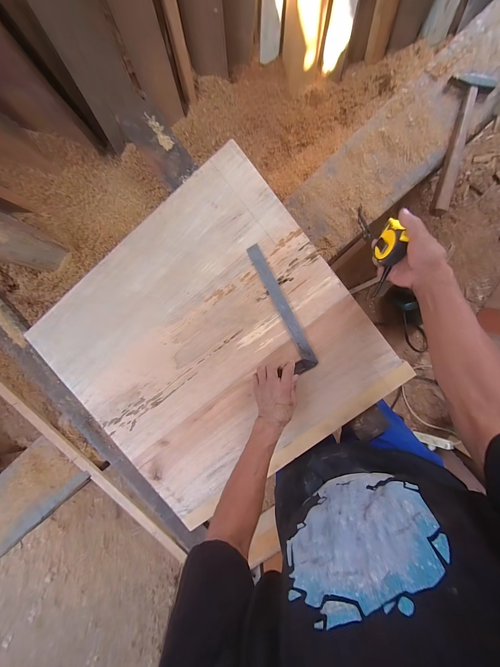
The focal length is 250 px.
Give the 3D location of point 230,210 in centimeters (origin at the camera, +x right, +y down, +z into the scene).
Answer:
(-4.3, -26.9, 55.0)

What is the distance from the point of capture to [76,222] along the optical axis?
82.5cm

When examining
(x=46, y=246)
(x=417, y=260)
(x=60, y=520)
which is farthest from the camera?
(x=60, y=520)

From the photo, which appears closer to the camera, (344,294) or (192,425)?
(344,294)

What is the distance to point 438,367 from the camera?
1.292 feet

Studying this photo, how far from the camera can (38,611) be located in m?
1.498

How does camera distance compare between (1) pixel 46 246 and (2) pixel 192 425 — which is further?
(1) pixel 46 246

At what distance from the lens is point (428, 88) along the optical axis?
0.536 meters

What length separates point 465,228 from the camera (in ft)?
3.603

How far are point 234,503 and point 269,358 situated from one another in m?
0.287

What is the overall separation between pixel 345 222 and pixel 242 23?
69.5cm

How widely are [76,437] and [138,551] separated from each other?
1.255m

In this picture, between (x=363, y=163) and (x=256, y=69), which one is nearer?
(x=363, y=163)

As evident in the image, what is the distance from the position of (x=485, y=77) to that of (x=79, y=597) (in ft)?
8.981

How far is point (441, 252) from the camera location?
0.402m

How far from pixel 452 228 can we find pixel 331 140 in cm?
65.7

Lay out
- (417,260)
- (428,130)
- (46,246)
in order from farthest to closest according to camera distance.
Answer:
(46,246)
(428,130)
(417,260)

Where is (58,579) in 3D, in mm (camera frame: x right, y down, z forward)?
(-1116, 1434, 1462)

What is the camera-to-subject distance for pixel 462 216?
1.094m

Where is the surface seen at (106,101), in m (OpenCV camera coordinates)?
(-0.367, -0.594, 0.642)

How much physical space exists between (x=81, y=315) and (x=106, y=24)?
63.3 cm

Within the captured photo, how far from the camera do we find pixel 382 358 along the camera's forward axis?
0.561 meters

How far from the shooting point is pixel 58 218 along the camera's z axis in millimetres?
800
